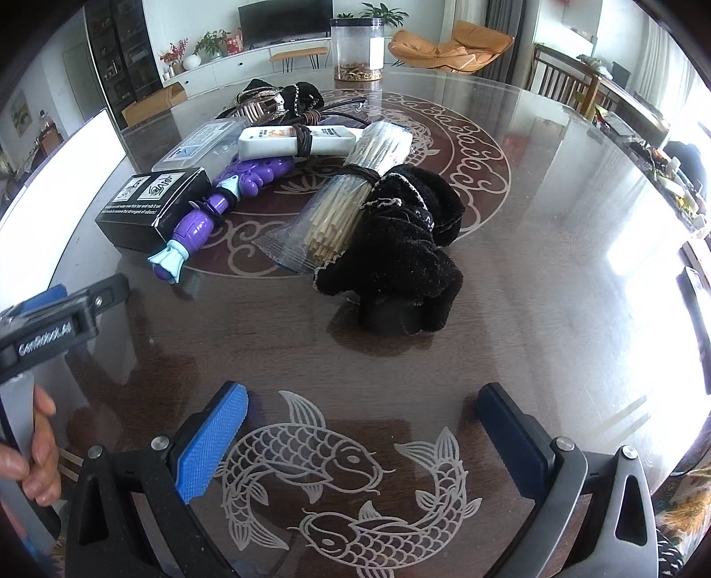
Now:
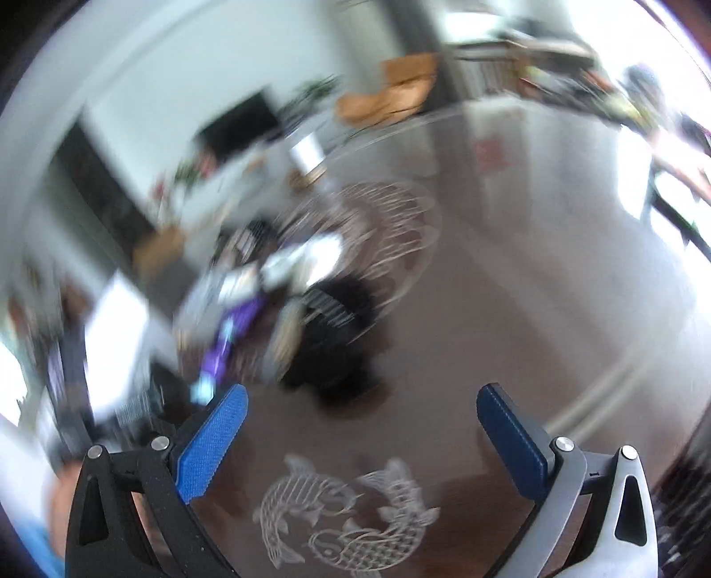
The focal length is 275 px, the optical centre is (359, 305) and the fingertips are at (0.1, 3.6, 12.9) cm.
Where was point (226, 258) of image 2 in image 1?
[249, 111]
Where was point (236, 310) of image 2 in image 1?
[249, 165]
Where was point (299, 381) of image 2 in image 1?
[342, 287]
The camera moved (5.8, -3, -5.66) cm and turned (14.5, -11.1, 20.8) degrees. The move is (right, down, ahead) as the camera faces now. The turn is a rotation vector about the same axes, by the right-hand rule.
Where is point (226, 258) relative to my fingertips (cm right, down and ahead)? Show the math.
In image 1: (249, 111)
Lens distortion: too large to triangulate
Depth by eye ≈ 30.8 cm
Right of the camera ≈ -16.4 cm
Down from the camera ≈ -5.8 cm
From the fingertips = (right, down, depth) − fingertips = (-16.4, -5.8, 30.8) − (0.1, 3.6, 12.9) = (-16.5, -9.4, 17.9) cm
Between the fingers? no
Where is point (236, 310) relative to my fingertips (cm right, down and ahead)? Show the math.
In image 1: (249, 165)
Lens distortion: too large to triangulate
Depth by eye ≈ 26.3 cm
Right of the camera ≈ -12.7 cm
Down from the camera ≈ 0.5 cm
From the fingertips = (right, down, depth) − fingertips = (-12.7, 0.5, 26.3) − (0.1, 3.6, 12.9) = (-12.8, -3.1, 13.4) cm
Between the fingers? no
